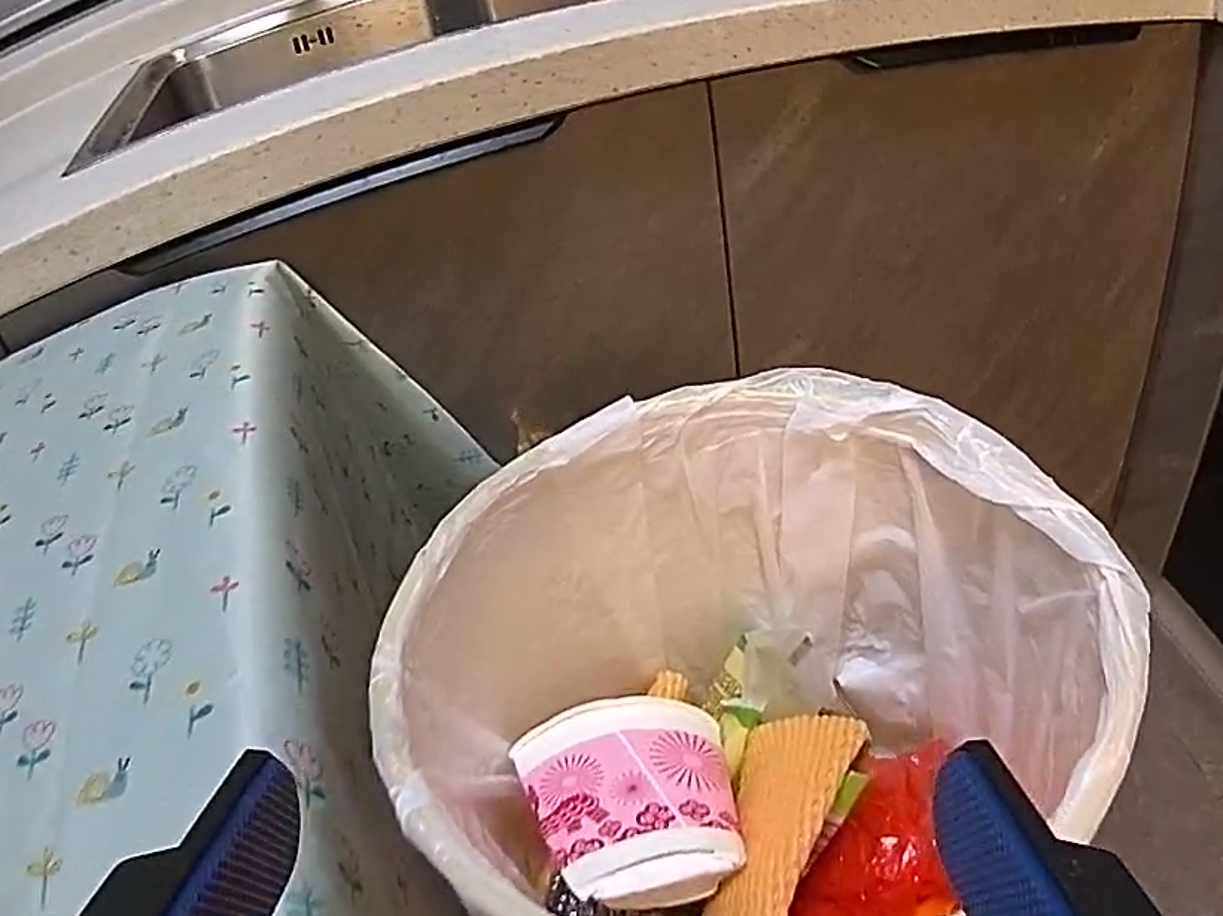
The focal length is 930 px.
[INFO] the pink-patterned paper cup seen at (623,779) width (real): 7.6 centimetres
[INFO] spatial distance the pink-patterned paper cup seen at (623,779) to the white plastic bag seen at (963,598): 15.5 centimetres
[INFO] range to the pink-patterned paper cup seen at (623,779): 34.6 centimetres
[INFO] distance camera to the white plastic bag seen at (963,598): 36.0 centimetres
